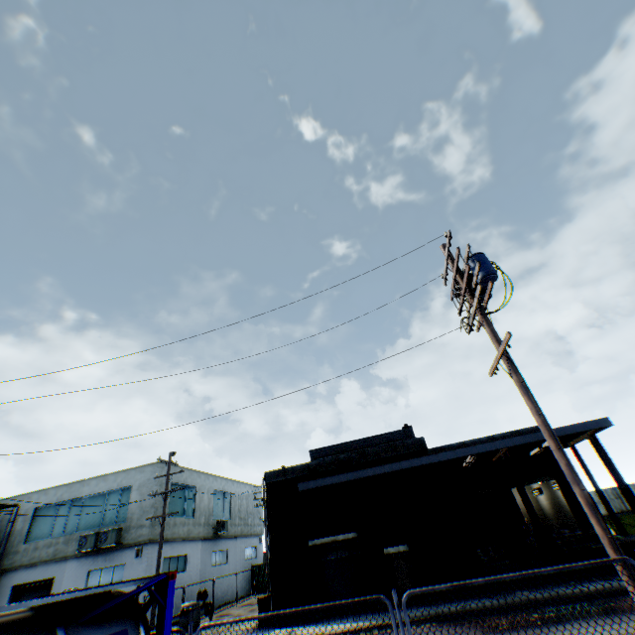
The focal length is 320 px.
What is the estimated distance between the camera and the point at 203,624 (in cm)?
571

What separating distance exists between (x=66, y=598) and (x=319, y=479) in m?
14.5

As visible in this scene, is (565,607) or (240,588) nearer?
(565,607)

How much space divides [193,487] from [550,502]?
27724mm

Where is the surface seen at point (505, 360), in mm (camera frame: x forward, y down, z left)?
(7559, 1027, -4476)

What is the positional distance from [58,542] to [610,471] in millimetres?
35530

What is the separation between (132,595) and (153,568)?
21.9 metres

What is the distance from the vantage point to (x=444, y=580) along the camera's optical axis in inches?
592

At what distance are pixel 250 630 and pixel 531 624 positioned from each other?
43.5ft

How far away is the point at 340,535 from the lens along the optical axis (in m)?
17.0

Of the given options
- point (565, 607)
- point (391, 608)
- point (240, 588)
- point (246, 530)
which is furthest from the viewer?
point (246, 530)

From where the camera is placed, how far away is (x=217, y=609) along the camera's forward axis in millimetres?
25703

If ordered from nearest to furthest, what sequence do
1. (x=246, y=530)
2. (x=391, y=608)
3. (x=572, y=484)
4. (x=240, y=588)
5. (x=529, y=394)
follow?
(x=391, y=608) < (x=572, y=484) < (x=529, y=394) < (x=240, y=588) < (x=246, y=530)

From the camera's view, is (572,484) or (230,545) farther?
(230,545)

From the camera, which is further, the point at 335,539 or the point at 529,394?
the point at 335,539

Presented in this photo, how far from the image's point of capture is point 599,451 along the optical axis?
16359mm

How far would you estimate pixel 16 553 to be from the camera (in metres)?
23.6

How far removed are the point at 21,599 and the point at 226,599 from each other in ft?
48.7

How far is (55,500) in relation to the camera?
25.1 metres

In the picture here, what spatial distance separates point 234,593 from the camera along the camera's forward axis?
29.2 meters

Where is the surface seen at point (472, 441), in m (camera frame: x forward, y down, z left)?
(21.22, 8.26, -10.38)

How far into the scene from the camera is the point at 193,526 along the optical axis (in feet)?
85.9

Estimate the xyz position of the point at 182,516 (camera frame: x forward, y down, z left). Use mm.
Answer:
(25469, 15958, 10864)
